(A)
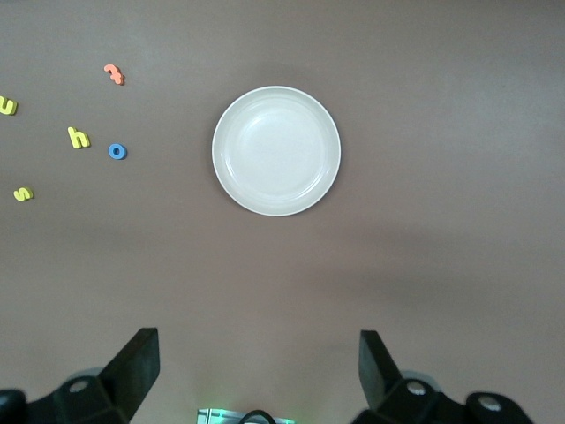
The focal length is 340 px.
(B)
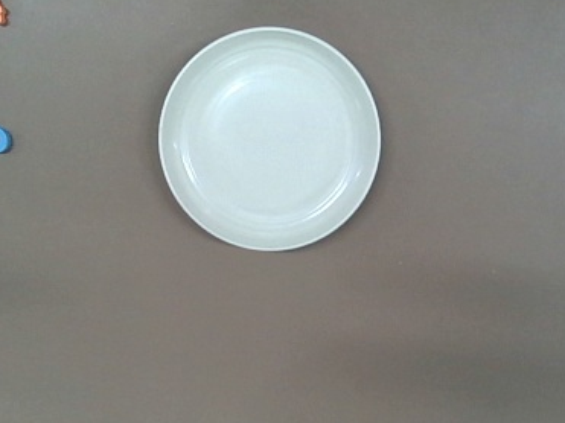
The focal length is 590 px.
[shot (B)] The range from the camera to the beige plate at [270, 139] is 54.7 cm.
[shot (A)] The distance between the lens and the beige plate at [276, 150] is 54.6 cm.
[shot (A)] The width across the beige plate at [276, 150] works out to 19.9 cm.
